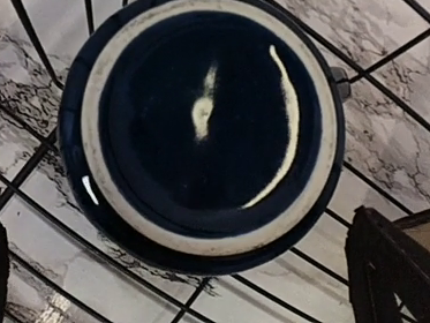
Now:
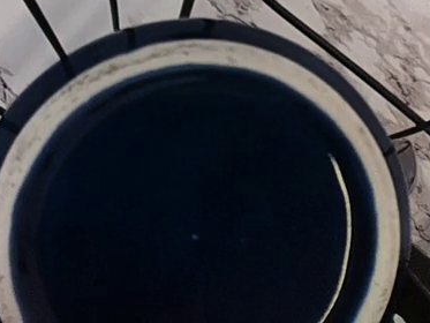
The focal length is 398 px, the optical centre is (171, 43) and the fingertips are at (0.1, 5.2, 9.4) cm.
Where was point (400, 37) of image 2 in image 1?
[350, 15]
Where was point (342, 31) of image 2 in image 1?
[301, 10]
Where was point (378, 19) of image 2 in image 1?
[331, 0]
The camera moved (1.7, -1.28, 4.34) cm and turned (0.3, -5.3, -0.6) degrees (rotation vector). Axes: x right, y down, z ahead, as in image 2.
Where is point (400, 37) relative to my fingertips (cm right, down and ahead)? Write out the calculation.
Same point in image 1: (350, 15)
Lens distortion: too large to triangulate
Estimated depth ≈ 19.5 cm
Right of the camera ≈ 12.7 cm
Down from the camera ≈ -0.3 cm
Offset = (right, down, depth) - fingertips = (12.7, -0.3, 19.5) - (0.1, 5.2, 9.4) = (12.6, -5.5, 10.1) cm
Between the fingers? no
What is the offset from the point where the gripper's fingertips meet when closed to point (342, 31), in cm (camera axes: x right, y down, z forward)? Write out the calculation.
Same point in image 1: (301, 10)
Lens distortion: too large to triangulate
Estimated depth ≈ 19.4 cm
Right of the camera ≈ 8.9 cm
Down from the camera ≈ -0.6 cm
Offset = (right, down, depth) - fingertips = (8.9, -0.6, 19.4) - (0.1, 5.2, 9.4) = (8.8, -5.8, 10.0) cm
Between the fingers? no
